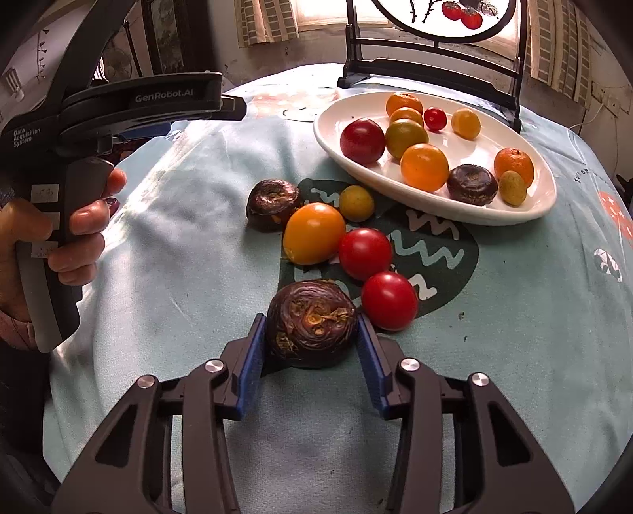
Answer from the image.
Question: Which one is closer up, the spot at (241, 178) or the spot at (420, 197)? Reply in plain English.
Answer: Looks like the spot at (420, 197).

Question: How far is the spot at (224, 342) from where the picture was taken? Round it. Reply in plain English.
Answer: It's 13 cm away.

Question: Could you estimate how far the spot at (387, 115) is from the camera? Round it. Reply in plain English.
Answer: Around 27 cm.

Question: What depth would a depth sensor at the camera report for the spot at (414, 125)? Round it. Reply in plain English.
Answer: It's about 17 cm away.

